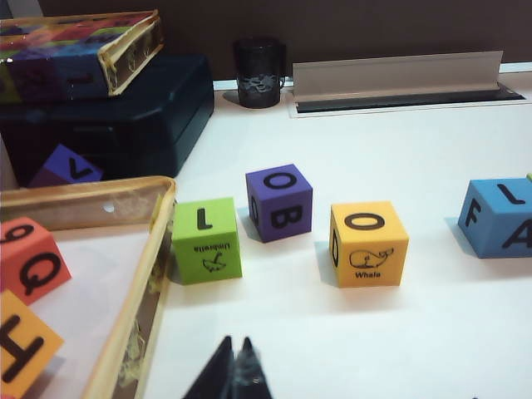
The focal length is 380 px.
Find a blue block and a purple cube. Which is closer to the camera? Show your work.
Blue block: pixel (495, 215), depth ≈ 30.1 cm
Purple cube: pixel (279, 193), depth ≈ 33.7 cm
Comparison: 30.1 < 33.7
Answer: blue block
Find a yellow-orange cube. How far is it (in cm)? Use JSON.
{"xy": [368, 238], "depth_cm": 28.1}
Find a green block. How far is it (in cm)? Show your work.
Location: (205, 244)
Endpoints: (200, 201), (210, 280)
Size in the image = sqrt((210 - 200)^2 + (280 - 201)^2) = 80 px
Real size ≈ 6.8 cm
Distance from the camera = focal length * real size / size in the image = 380 * 6.8 / 80 = 32.3 cm
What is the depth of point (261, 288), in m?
0.311
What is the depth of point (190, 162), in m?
0.502
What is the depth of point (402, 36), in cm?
66.8
